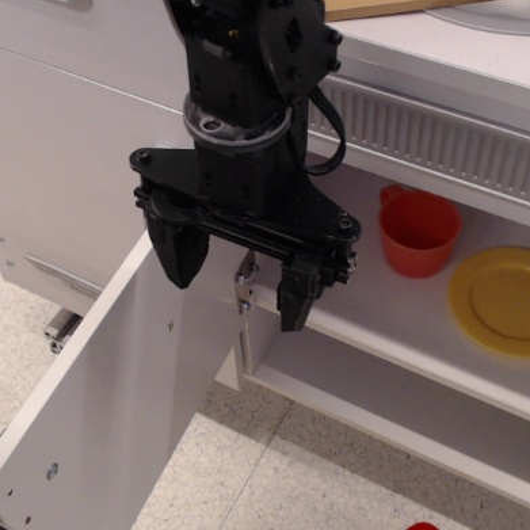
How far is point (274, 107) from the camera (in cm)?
29.5
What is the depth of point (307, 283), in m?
0.332
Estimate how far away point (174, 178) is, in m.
0.340
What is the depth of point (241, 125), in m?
0.289
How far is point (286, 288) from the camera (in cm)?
34.1
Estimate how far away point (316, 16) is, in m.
0.273
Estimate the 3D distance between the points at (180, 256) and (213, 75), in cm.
11.2
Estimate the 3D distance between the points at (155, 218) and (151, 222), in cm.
0.5
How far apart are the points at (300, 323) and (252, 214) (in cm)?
6.2
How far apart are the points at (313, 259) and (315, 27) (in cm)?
9.7
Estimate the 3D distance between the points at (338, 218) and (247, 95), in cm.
7.2
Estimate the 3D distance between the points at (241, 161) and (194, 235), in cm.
8.0
